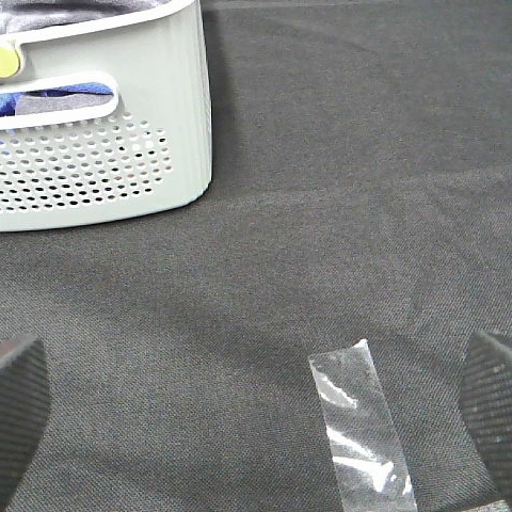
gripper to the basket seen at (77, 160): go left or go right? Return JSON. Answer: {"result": "left"}
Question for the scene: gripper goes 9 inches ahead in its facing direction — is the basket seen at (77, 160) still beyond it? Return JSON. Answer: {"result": true}
